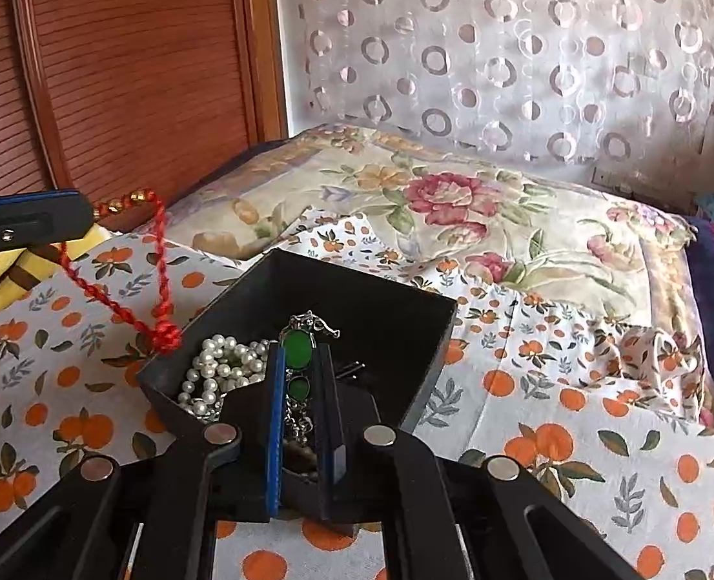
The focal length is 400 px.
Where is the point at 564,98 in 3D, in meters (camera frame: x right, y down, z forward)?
(1.005, -0.850, 1.519)

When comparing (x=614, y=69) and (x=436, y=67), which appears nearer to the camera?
(x=614, y=69)

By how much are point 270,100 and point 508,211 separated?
154.2 cm

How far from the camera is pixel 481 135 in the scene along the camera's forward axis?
5.967 ft

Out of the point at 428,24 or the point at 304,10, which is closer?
the point at 428,24

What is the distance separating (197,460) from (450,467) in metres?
0.052

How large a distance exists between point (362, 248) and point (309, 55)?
5.378 feet

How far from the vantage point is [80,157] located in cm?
70.7

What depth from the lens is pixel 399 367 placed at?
9.37 inches

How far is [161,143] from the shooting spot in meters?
0.923

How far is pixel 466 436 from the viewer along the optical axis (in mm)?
214

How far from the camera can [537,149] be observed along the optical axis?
1.729 metres

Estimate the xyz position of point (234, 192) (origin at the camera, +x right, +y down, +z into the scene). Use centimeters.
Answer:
(-29.6, -23.7, 91.1)

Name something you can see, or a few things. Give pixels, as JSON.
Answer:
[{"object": "bed", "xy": [624, 469]}]

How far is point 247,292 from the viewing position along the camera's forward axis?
0.242 m

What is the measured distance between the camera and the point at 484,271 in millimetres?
771

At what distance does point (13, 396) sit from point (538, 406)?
1.214 feet

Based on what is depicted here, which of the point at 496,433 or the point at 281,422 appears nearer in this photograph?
the point at 281,422
